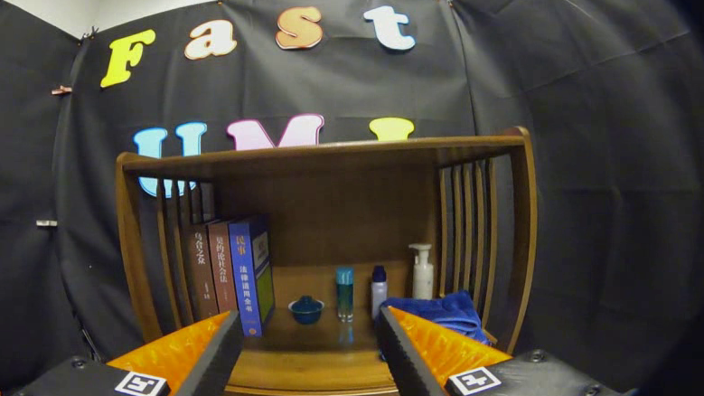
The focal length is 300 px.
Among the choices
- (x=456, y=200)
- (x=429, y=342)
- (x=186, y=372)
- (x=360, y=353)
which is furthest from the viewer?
(x=456, y=200)

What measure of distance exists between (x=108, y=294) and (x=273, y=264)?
891 millimetres

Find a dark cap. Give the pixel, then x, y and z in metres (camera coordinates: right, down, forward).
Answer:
(380, 274), at (0.062, 0.181, 0.597)

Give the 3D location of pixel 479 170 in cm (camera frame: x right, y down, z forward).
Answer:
(23.0, -5.4, 49.5)

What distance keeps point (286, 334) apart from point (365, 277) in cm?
24.9

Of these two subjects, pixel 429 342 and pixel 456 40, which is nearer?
pixel 429 342

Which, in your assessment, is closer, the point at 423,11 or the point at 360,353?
the point at 360,353

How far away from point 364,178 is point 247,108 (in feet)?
1.905

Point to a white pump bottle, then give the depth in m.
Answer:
(422,271), 0.606 m

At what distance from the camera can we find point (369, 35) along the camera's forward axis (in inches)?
40.61

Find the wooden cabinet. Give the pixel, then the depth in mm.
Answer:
(324,251), 690 mm

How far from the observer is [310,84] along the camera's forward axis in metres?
0.996

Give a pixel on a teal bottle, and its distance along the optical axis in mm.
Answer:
[343, 292], 598 mm

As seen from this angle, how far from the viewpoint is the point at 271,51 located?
98.2 centimetres

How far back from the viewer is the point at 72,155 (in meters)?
0.837

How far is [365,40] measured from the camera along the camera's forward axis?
40.50 inches

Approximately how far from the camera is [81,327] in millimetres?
774

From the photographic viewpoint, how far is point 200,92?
3.110 feet

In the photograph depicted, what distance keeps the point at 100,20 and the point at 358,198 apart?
183.7cm

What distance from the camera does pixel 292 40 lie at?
0.994 metres

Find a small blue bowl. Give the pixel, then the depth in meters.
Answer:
[306,309], 0.568 meters

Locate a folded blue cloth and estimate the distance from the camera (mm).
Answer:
[442, 313], 461 mm

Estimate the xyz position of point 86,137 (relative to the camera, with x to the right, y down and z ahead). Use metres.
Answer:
(-1.099, -0.289, 0.842)
